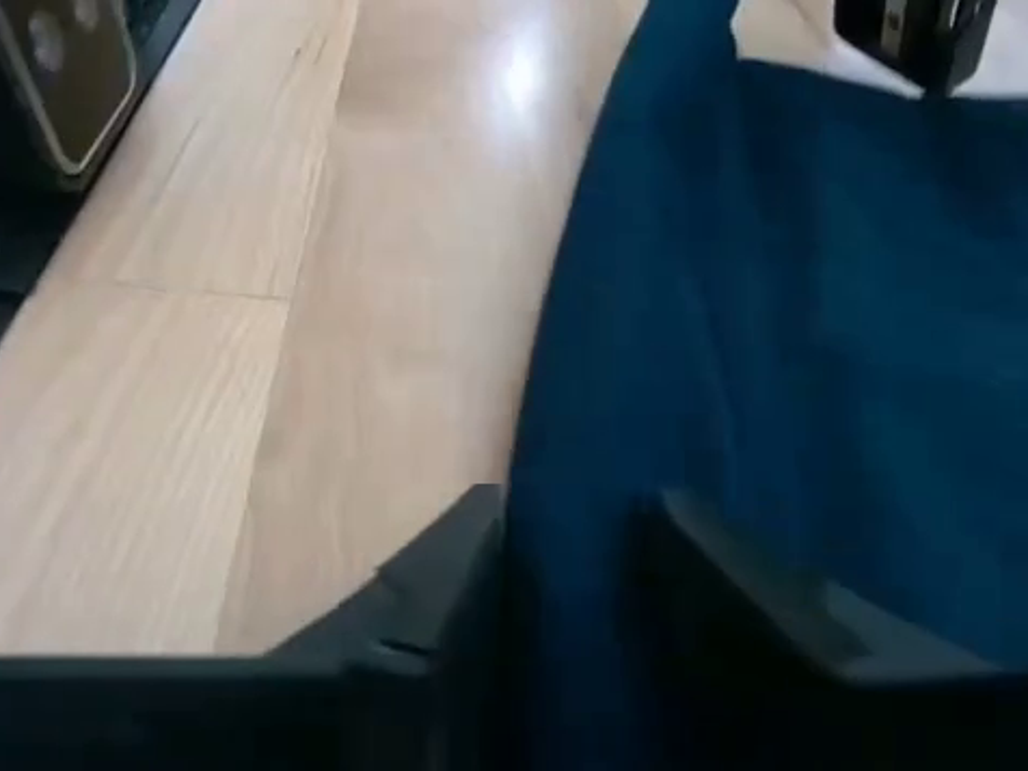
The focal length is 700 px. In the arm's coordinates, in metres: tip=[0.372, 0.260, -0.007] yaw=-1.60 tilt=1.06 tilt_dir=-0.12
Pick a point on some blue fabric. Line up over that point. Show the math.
Blue fabric: at (854, 346)
Going straight down, the gripper lands at: (584, 510)
Error right in the image ≈ 0.064 m
Error up in the image ≈ 0.049 m
Image right, in the arm's axes = (cos(yaw), sin(yaw)) = (cos(-1.60), sin(-1.60)) = (-0.029, -1.000)
Image up, in the arm's axes = (-sin(yaw), cos(yaw)) = (1.000, -0.029)
Move = error right × image right + error up × image up = 0.064 × (-0.029, -1.000) + 0.049 × (1.000, -0.029) = (0.047, -0.065) m
New position = tip + move = (0.372, 0.260) + (0.047, -0.065) = (0.419, 0.195) m
Distance to move = √(0.047² + (-0.065)²) = 0.080 m
Lined up before the move (within 0.02 m)? 0.080 ≥ 0.02, so no
